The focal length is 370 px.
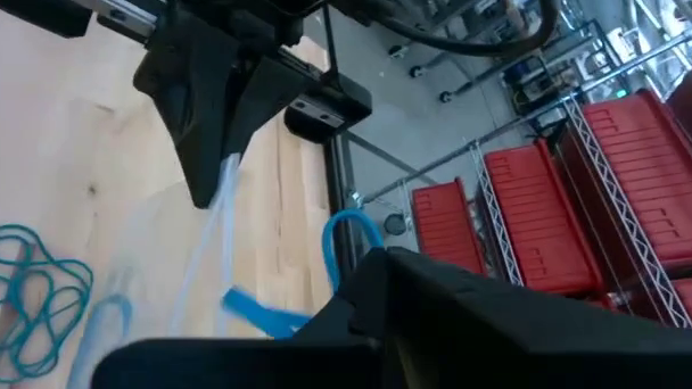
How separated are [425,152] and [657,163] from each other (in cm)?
189.6

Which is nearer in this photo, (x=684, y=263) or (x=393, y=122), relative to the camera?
(x=684, y=263)

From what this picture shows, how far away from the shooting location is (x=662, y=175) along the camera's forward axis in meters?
0.996

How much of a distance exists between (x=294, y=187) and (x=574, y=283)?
957 mm

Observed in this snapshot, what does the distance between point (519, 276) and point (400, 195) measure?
0.627m

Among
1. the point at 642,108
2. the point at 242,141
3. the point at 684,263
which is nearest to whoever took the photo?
the point at 242,141

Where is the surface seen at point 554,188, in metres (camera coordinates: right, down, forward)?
(0.697, -0.021, 1.217)

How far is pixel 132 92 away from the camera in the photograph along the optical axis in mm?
410

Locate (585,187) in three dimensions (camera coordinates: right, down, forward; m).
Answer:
(0.754, -0.023, 1.144)

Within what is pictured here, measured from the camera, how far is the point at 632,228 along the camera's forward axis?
95.1 cm

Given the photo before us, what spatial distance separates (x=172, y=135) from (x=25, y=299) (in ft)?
0.693

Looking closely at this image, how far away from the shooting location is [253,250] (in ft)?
1.461

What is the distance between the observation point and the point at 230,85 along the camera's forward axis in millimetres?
185

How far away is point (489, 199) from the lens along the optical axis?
125.3 cm

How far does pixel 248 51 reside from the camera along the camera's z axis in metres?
0.185

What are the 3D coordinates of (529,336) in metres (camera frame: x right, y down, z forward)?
(0.023, 0.017, 0.044)

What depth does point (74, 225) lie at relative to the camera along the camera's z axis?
31.8cm

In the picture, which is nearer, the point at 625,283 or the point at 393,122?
the point at 625,283

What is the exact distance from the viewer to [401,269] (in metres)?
0.086

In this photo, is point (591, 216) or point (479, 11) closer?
point (591, 216)

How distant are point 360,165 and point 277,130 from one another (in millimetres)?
1503

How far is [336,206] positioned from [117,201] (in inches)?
12.21

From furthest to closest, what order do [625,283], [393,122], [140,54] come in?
[393,122]
[625,283]
[140,54]
